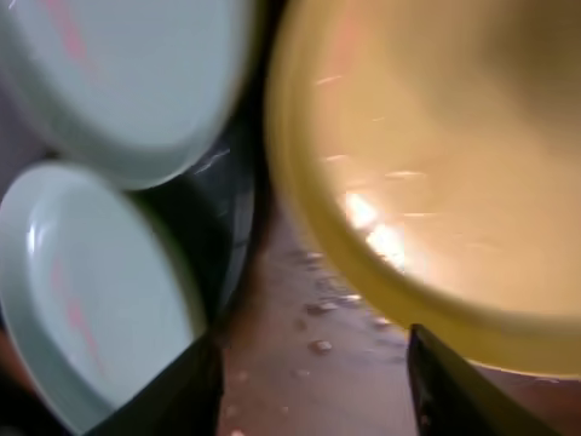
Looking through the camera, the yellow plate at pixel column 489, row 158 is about 144 mm away.
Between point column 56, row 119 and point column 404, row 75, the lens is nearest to point column 404, row 75.
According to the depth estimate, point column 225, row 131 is 191 mm from the camera.
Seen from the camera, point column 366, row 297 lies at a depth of 189 mm.
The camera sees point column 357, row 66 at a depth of 153 mm.
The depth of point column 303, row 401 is 240 mm.
